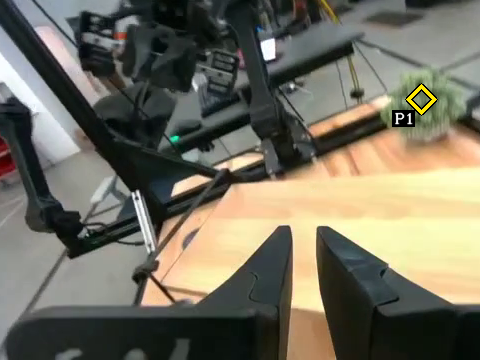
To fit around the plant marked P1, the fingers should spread 12 cm.
